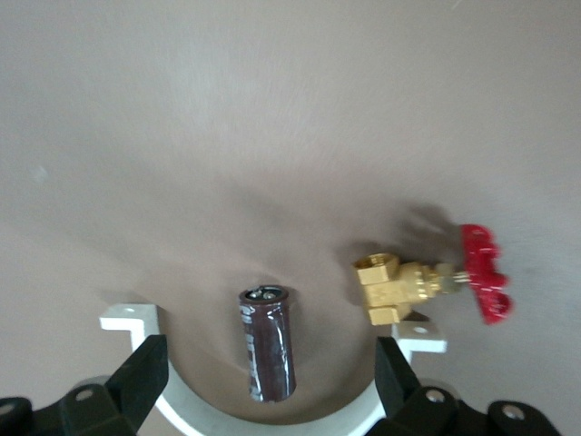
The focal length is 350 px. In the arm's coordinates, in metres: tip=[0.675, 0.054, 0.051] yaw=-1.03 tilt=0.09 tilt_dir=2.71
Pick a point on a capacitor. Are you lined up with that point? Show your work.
Capacitor: at (268, 343)
Where the gripper would land: (278, 326)
Error right in the image: about -0.006 m
Error up in the image: about -0.009 m
Image right, in the arm's axes = (cos(yaw), sin(yaw)) = (cos(-1.03), sin(-1.03)) = (0.515, -0.857)
Image up, in the arm's axes = (-sin(yaw), cos(yaw)) = (0.857, 0.515)
Move = error right * image right + error up * image up = -0.006 * (0.515, -0.857) + (-0.009) * (0.857, 0.515) = (-0.011, 0.001) m
Target = tip + move = (0.675, 0.054) + (-0.011, 0.001) = (0.664, 0.055) m
Distance to move = sqrt((-0.011)^2 + 0.001^2) = 0.011 m
Lined up (within 0.02 m)? 0.011 < 0.02, so yes
